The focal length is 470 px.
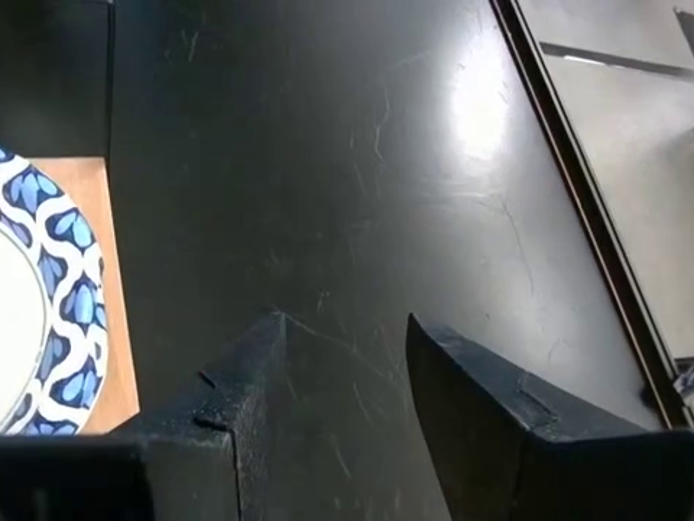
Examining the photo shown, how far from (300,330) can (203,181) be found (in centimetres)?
13.9

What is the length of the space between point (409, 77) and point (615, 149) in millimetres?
2075

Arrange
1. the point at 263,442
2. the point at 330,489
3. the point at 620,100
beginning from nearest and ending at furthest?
the point at 263,442 < the point at 330,489 < the point at 620,100

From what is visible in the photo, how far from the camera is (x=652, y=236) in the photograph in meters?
2.116

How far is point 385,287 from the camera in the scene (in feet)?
1.342

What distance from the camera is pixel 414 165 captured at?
1.546 feet

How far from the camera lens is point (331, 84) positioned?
458 mm

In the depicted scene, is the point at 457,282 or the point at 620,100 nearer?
the point at 457,282

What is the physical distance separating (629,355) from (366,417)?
1.074 feet

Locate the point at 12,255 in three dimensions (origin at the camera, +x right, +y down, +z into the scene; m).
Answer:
(-0.164, -0.002, 0.218)

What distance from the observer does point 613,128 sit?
7.430 feet

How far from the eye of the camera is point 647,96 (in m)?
2.487

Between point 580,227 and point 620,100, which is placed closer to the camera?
point 580,227

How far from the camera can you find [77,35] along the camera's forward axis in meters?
0.358

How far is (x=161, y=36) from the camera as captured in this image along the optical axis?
0.392m

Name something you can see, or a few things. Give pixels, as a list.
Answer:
- light-wood shelf board (112,319)

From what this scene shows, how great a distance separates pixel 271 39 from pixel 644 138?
245.3 cm

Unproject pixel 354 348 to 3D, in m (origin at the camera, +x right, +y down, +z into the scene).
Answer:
(0.006, 0.070, 0.378)
